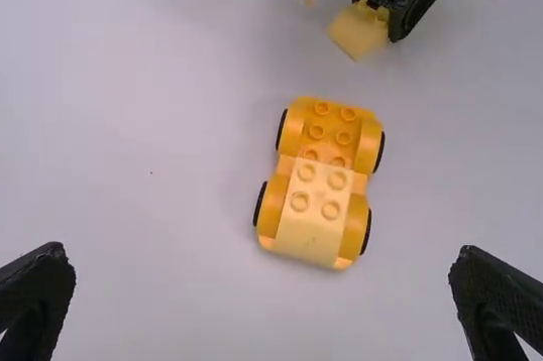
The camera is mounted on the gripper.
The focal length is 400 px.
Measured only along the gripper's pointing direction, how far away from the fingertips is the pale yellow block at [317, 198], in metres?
0.091 metres

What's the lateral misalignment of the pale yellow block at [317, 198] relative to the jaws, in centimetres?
right: 2.9 centimetres

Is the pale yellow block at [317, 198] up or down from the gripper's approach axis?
down

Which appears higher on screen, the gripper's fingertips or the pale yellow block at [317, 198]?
the pale yellow block at [317, 198]

